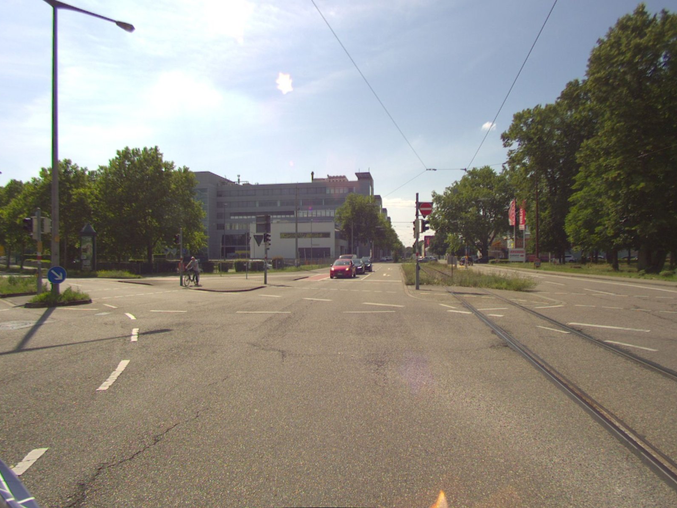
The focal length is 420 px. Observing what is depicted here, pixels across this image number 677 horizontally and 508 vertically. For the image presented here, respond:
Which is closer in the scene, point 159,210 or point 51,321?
point 51,321

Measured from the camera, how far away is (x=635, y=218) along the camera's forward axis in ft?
120

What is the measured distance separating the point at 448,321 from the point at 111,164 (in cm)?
5730

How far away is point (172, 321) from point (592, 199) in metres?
43.5

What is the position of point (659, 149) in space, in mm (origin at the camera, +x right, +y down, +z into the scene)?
(25516, -8092, 34343)

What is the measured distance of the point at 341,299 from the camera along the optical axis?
15784 millimetres

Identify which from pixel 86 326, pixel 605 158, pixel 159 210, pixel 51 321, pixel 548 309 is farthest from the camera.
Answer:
pixel 159 210

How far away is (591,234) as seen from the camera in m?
41.4

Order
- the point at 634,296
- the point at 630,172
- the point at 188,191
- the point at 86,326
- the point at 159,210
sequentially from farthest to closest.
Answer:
the point at 188,191, the point at 159,210, the point at 630,172, the point at 634,296, the point at 86,326

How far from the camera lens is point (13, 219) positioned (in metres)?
56.5

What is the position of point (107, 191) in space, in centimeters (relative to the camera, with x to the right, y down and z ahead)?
(-2848, -748, 5120)

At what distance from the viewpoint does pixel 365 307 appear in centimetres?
1256

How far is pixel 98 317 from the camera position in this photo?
11.2 m

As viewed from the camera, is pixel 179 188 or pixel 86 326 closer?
pixel 86 326

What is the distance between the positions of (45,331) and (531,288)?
18.4 meters

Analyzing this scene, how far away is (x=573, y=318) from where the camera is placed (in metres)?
10.3

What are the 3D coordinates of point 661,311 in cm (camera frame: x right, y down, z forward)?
(877, 152, 1171)

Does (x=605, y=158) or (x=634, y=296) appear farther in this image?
(x=605, y=158)

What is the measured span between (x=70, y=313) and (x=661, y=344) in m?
14.0

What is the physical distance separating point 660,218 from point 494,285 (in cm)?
2463

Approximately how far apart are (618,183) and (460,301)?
28369 millimetres

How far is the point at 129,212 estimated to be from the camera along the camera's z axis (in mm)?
52861

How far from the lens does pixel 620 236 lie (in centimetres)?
3735
